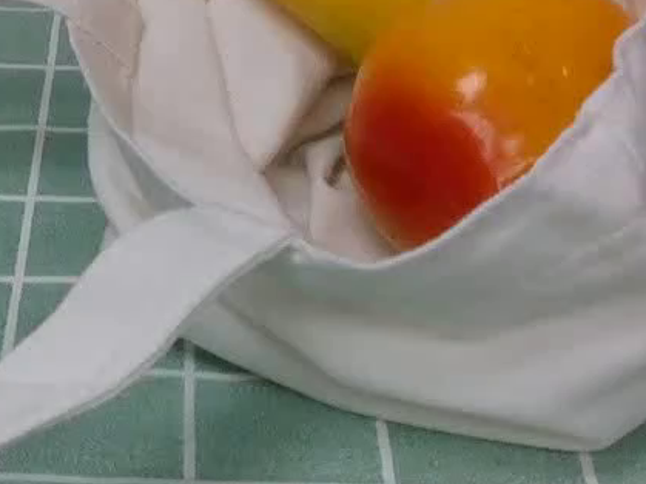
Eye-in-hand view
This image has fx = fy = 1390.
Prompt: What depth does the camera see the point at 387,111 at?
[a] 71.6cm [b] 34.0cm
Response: b

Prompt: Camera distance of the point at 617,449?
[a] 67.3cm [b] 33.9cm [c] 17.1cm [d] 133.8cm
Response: b

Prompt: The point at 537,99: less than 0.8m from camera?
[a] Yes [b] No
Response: a

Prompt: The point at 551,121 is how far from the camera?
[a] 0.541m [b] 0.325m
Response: b

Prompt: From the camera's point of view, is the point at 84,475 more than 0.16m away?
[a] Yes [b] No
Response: a

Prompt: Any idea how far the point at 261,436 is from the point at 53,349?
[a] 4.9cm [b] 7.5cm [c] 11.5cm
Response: b

